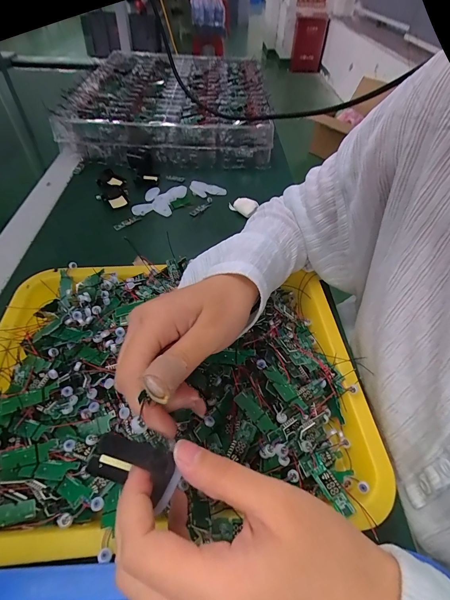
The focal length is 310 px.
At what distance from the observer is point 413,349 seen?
0.746 feet

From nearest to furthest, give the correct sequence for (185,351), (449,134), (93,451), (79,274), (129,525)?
(129,525)
(185,351)
(449,134)
(93,451)
(79,274)

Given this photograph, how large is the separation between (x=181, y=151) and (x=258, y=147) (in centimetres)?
14.6

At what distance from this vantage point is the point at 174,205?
503 millimetres

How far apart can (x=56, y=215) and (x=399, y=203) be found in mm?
459

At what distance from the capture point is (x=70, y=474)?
0.736ft

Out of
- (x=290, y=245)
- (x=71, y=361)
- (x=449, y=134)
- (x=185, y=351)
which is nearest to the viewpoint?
(x=185, y=351)

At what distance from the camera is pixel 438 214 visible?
20.4 centimetres

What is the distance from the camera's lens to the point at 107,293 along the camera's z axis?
304mm

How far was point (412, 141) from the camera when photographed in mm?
210

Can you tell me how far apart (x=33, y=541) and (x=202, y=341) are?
0.553 ft

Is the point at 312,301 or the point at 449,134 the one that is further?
the point at 312,301

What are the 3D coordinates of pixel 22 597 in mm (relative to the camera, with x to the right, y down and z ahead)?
(-112, 165, 173)

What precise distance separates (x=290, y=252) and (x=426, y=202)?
0.125 m

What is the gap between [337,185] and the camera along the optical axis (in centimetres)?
27.2

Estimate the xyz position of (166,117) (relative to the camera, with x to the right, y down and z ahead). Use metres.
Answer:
(-0.113, -0.350, 0.594)

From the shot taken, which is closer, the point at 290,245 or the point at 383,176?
the point at 383,176

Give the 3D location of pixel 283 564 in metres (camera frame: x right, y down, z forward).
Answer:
(0.023, 0.101, 0.119)

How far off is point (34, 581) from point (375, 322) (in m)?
0.283

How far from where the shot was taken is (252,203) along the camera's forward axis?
1.603 ft

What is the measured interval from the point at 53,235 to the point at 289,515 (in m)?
0.471

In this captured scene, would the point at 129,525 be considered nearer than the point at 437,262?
Yes

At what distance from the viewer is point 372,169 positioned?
0.803 feet
